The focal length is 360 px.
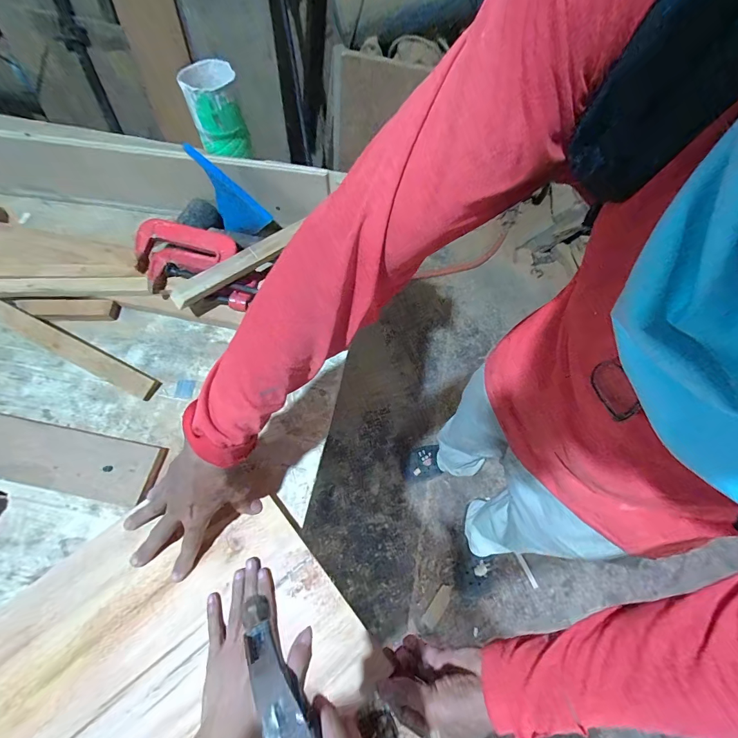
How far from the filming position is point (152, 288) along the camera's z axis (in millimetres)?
574

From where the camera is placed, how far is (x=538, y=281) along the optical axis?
1674 mm

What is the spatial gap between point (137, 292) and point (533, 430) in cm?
63.7

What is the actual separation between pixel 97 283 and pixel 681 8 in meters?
0.727

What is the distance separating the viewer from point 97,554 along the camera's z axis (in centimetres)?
44.7

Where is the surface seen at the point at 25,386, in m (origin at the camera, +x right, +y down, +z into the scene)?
(-0.521, 0.026, 0.551)

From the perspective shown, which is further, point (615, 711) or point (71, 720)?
point (71, 720)

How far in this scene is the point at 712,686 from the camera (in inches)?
10.20

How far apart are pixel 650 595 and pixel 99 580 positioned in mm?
1527

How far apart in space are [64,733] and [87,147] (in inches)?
30.39

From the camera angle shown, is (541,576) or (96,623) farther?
(541,576)

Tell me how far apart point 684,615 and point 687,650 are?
23mm

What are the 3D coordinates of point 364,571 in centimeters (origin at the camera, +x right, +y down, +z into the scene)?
(-1.6, 66.9, 120.0)

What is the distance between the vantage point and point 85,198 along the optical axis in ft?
2.274

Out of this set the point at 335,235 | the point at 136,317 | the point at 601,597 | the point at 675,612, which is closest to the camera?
the point at 335,235

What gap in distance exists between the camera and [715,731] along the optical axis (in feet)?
0.852

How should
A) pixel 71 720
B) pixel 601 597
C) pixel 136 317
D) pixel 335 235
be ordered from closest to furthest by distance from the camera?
1. pixel 335 235
2. pixel 71 720
3. pixel 136 317
4. pixel 601 597

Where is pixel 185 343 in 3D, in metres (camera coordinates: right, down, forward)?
(-0.298, -0.041, 0.588)

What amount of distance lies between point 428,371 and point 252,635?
1.305 meters

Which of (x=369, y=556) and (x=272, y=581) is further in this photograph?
(x=369, y=556)

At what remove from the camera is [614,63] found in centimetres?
17.2

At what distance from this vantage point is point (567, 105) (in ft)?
0.631

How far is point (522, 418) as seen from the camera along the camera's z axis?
1.585ft
